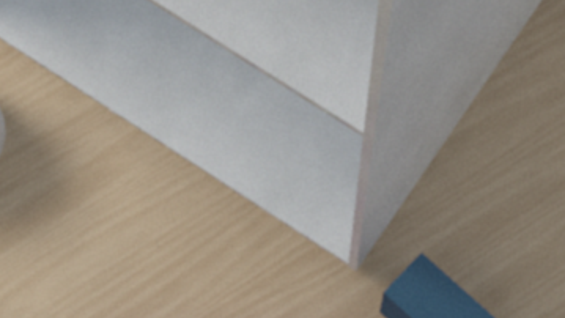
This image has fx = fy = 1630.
distance camera to the point at [132, 107] - 4 feet
depth of the point at [296, 303] - 4 feet
the point at [381, 183] distance from viewpoint - 4 feet
depth of the point at [103, 186] - 4 feet
real distance the point at [103, 186] to the point at [381, 183] - 1 foot
the point at [277, 92] observed depth - 4 feet
